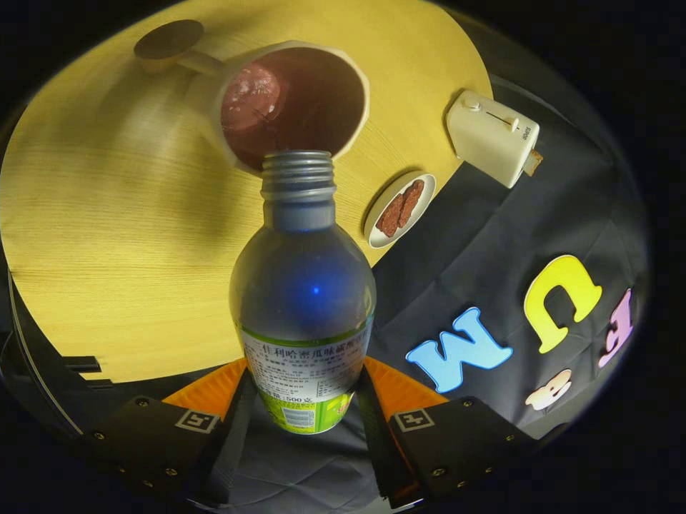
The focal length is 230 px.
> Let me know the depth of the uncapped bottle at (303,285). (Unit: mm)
75 mm or so.
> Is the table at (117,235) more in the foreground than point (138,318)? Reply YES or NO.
YES
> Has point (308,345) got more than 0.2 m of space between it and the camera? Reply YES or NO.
NO
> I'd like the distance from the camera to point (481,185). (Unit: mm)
Estimated at 636 mm.
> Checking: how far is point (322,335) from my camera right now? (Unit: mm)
79 mm or so.
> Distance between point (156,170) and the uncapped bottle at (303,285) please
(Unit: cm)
approx 20.6 cm
